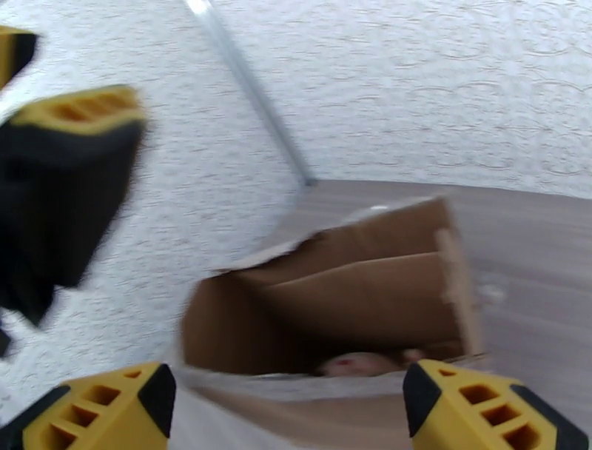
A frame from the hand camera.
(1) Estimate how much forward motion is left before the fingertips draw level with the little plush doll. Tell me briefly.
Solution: About 12.4 centimetres.
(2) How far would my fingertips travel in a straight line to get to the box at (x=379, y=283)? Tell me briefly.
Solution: Something like 20.2 centimetres.
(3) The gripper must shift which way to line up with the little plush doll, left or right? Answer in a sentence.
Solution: I'm going with right.
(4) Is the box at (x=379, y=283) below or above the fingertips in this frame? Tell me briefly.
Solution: In the frame, the box at (x=379, y=283) is above the fingertips.
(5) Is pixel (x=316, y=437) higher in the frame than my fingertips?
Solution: No.
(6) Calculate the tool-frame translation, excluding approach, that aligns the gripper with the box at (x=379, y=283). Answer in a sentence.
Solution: Move 7.7 centimetres right and 8.9 centimetres down.
